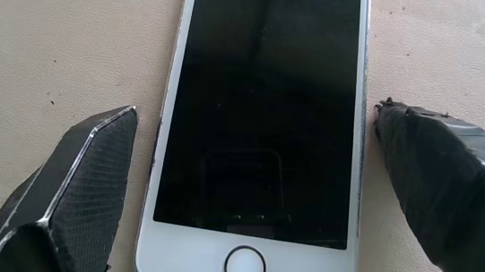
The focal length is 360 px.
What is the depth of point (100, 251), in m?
0.072
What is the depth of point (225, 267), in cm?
8.8
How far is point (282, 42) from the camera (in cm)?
10.7
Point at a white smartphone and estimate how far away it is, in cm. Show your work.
Pixel: (267, 98)
Endpoints: (165, 94), (365, 113)
Apparent span = √((365 - 165)² + (113 - 94)²) = 201 px
True span ≈ 5.8 cm
Depth = focal length · true span / apparent span = 360 · 5.8 / 201 = 10.4 cm
